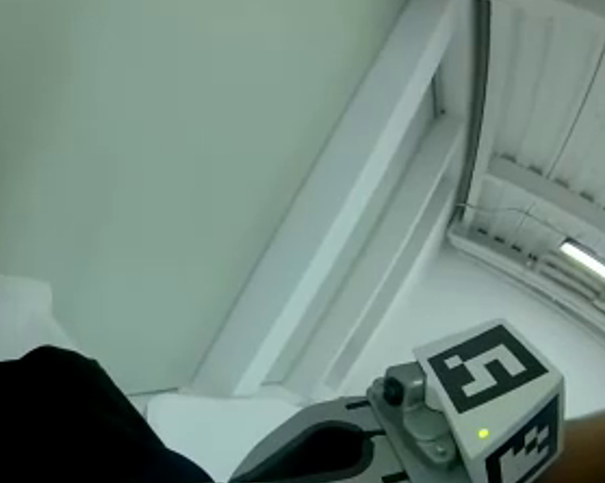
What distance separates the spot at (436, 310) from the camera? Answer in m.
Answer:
Around 3.988 m.
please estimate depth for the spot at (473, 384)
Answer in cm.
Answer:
Depth: 16.3 cm.
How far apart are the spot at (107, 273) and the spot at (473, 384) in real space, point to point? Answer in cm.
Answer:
Around 72.6 cm.
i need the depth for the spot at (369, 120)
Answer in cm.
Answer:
I'd say 126.9 cm.
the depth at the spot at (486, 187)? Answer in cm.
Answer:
I'd estimate 313.7 cm.
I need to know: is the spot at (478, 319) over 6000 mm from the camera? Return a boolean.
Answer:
false
